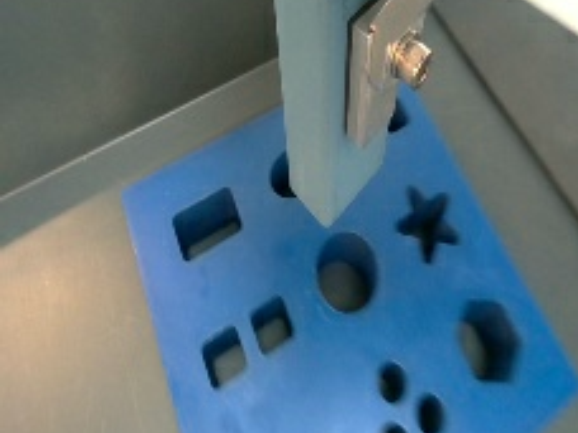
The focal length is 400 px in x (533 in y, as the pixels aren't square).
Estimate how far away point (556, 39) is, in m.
0.351
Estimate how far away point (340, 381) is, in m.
0.241
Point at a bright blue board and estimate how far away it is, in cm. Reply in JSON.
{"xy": [302, 398], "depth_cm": 23.6}
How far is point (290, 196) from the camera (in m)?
0.329
